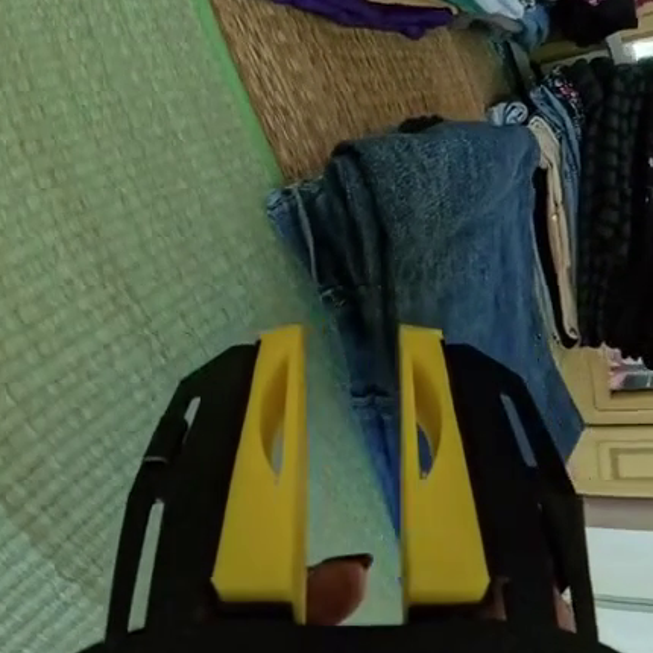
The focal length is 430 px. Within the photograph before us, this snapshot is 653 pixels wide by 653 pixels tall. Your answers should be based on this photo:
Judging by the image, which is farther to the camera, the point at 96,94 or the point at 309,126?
the point at 309,126

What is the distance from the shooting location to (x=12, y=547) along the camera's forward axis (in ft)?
0.583

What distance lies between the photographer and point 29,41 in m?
0.203

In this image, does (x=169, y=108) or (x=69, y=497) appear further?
(x=169, y=108)

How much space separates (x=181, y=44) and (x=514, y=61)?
102.8 cm

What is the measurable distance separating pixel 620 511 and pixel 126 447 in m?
2.415

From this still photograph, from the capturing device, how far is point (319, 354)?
1.161 ft

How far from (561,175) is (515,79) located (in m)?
0.421

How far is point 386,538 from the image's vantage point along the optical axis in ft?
1.307

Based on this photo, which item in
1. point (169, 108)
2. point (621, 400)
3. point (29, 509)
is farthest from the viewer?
point (621, 400)

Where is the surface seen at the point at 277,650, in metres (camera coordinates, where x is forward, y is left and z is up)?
(0.048, 0.007, -0.044)

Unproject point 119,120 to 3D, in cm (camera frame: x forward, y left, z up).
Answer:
(25.3, 14.0, 13.9)

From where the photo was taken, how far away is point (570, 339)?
2.862ft

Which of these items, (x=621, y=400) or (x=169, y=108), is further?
(x=621, y=400)

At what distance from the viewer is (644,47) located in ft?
2.826

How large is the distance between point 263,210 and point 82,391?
0.197 meters

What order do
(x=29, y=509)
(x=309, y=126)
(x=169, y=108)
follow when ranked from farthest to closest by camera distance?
1. (x=309, y=126)
2. (x=169, y=108)
3. (x=29, y=509)

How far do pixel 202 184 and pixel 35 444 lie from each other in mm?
207

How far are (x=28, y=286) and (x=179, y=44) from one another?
8.75 inches

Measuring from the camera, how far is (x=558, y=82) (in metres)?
0.689

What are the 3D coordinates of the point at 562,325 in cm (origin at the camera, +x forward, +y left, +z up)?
(86.8, -52.7, 0.7)

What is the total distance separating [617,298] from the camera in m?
0.765

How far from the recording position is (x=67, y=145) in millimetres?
227
